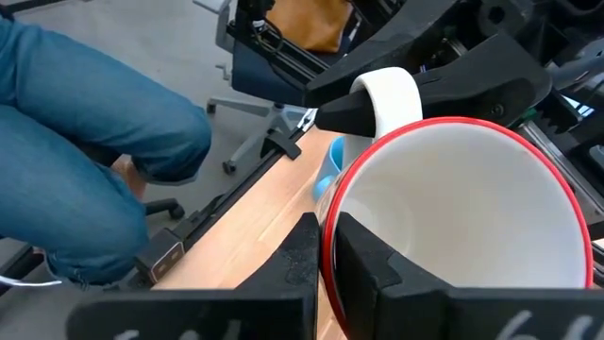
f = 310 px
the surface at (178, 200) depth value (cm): 126.6
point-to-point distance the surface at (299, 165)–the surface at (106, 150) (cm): 45.9
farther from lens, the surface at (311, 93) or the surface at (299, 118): surface at (299, 118)
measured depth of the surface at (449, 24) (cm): 14.6
